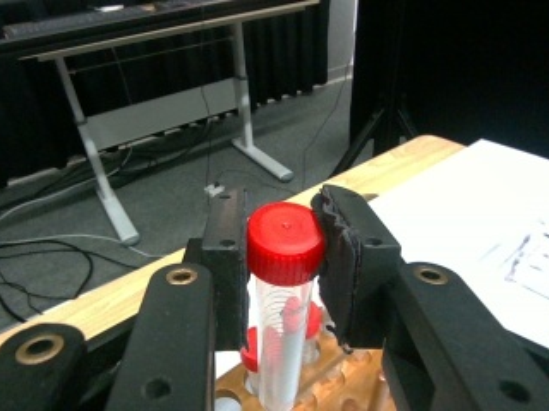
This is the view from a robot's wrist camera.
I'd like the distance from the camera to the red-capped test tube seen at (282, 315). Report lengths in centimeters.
10
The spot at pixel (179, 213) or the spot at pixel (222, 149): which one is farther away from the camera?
spot at pixel (222, 149)
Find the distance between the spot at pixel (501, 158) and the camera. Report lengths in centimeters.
59
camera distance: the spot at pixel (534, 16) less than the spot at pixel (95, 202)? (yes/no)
yes
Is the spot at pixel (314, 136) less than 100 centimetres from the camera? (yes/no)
no
